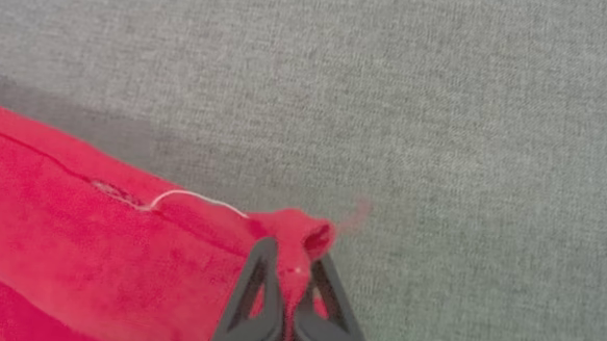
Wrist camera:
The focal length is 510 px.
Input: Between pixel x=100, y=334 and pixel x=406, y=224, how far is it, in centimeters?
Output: 10.4 centimeters.
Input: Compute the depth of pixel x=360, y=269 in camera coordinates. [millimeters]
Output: 171 millimeters.
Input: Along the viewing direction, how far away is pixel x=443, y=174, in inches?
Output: 7.1 inches.
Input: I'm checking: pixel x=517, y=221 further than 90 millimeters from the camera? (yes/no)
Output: Yes.
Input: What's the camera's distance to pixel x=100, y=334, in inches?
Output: 6.1 inches.
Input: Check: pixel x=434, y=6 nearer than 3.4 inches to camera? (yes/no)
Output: No.
